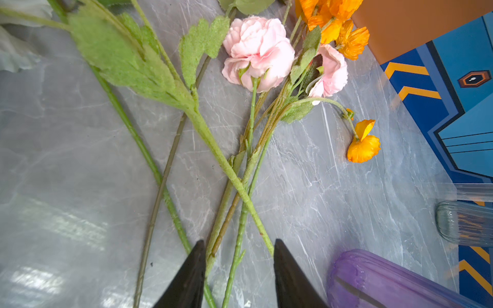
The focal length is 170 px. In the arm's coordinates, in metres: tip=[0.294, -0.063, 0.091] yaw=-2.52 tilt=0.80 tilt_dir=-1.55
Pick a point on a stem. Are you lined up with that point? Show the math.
Stem: pixel (45, 22)
Where the gripper would land if lowered vertically: (195, 222)
Gap right in the image ~ -0.117 m
Gap up in the image ~ 0.141 m
Image right, in the arm's axes = (cos(yaw), sin(yaw)) = (cos(-2.52), sin(-2.52)) = (-0.813, -0.582)
Image up, in the arm's axes = (-sin(yaw), cos(yaw)) = (0.582, -0.813)
Move = gap right * image right + gap up * image up = -0.117 * (-0.813, -0.582) + 0.141 * (0.582, -0.813) = (0.177, -0.047) m
New position = tip + move = (0.294, -0.063) + (0.177, -0.047) = (0.471, -0.110) m
Length of the move = sqrt(0.177**2 + (-0.047)**2) = 0.183 m
Lined up (within 0.02 m)? 0.183 >= 0.02, so no
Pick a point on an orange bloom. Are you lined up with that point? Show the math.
Orange bloom: pixel (363, 149)
Where the gripper would land if lowered vertically: (195, 222)
Gap right in the image ~ 0.267 m
Gap up in the image ~ 0.082 m
Image right, in the arm's axes = (cos(yaw), sin(yaw)) = (cos(-2.52), sin(-2.52)) = (-0.813, -0.582)
Image up, in the arm's axes = (-sin(yaw), cos(yaw)) = (0.582, -0.813)
Move = gap right * image right + gap up * image up = 0.267 * (-0.813, -0.582) + 0.082 * (0.582, -0.813) = (-0.169, -0.222) m
New position = tip + move = (0.294, -0.063) + (-0.169, -0.222) = (0.125, -0.285) m
Length of the move = sqrt((-0.169)**2 + (-0.222)**2) = 0.279 m
Lined up (within 0.02 m)? 0.279 >= 0.02, so no
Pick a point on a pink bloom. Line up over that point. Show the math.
Pink bloom: pixel (255, 43)
Where the gripper would land if lowered vertically: (195, 222)
Gap right in the image ~ 0.035 m
Gap up in the image ~ 0.153 m
Image right, in the arm's axes = (cos(yaw), sin(yaw)) = (cos(-2.52), sin(-2.52)) = (-0.813, -0.582)
Image up, in the arm's axes = (-sin(yaw), cos(yaw)) = (0.582, -0.813)
Move = gap right * image right + gap up * image up = 0.035 * (-0.813, -0.582) + 0.153 * (0.582, -0.813) = (0.061, -0.145) m
New position = tip + move = (0.294, -0.063) + (0.061, -0.145) = (0.355, -0.208) m
Length of the move = sqrt(0.061**2 + (-0.145)**2) = 0.157 m
Lined up already (within 0.02 m)? 0.157 >= 0.02, so no
